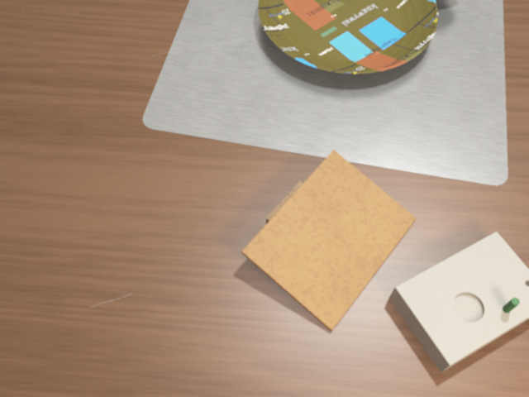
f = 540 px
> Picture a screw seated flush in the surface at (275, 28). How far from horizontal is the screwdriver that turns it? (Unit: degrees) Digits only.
65
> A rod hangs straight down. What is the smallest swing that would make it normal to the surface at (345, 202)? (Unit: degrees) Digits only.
14
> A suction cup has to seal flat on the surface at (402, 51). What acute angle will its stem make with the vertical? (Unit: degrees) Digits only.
24
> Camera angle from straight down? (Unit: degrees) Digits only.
30
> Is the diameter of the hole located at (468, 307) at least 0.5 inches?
yes
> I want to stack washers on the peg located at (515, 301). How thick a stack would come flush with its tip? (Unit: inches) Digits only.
0.7
